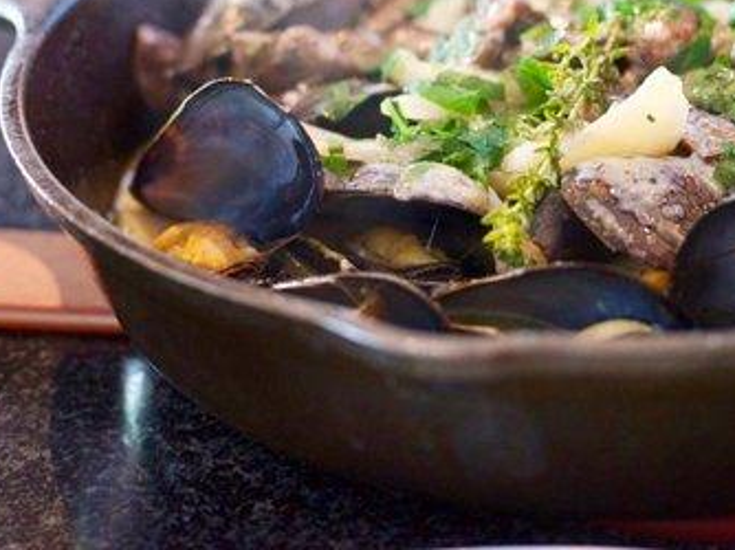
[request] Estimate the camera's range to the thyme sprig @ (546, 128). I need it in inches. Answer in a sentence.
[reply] The thyme sprig @ (546, 128) lies at roughly 20 inches from the camera.
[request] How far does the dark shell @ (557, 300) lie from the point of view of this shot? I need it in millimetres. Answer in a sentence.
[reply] The dark shell @ (557, 300) lies at roughly 465 millimetres from the camera.
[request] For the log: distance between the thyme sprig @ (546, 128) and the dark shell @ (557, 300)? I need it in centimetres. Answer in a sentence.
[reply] The thyme sprig @ (546, 128) and the dark shell @ (557, 300) sit about 6 centimetres from each other.
